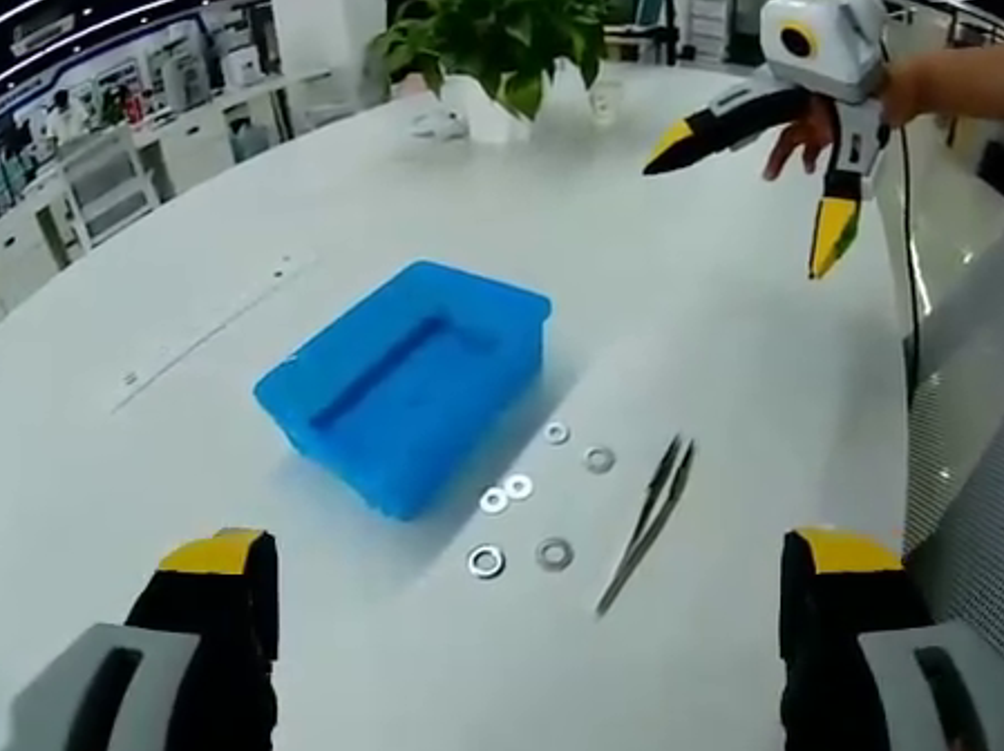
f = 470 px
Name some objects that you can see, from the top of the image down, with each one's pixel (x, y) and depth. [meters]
blue plastic bin: [399, 390]; 0.319 m
metal tweezers: [674, 466]; 0.261 m
metal washer: [553, 555]; 0.223 m
metal washer: [486, 562]; 0.221 m

